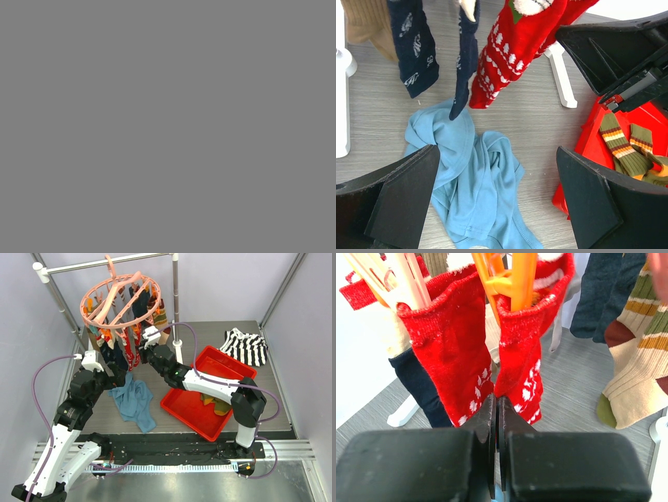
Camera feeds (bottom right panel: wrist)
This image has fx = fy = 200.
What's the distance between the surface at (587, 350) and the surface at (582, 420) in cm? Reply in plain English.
That's roughly 20.2 cm.

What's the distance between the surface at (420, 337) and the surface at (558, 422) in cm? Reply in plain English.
That's roughly 36.3 cm.

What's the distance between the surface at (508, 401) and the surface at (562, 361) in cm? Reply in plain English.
That's roughly 41.7 cm.

